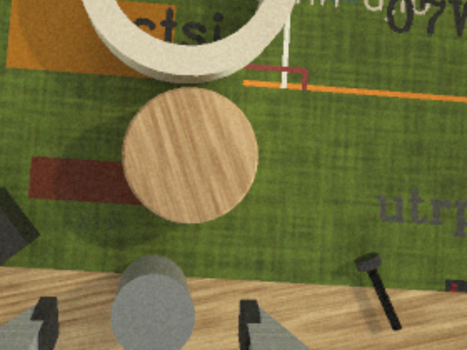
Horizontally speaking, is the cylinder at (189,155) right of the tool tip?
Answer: Yep.
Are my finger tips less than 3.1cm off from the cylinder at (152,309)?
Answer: Nope.
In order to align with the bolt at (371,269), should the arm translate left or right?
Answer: right
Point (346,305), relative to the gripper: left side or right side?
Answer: right
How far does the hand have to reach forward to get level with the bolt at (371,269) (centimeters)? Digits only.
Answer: 9.8
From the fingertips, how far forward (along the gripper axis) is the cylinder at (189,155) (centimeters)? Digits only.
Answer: 9.5
